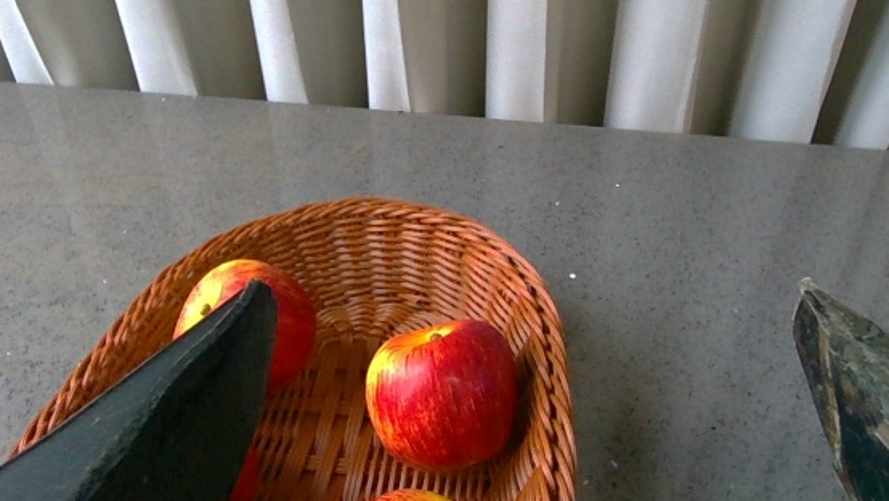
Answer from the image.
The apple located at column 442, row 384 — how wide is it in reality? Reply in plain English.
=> Probably around 7.1 centimetres.
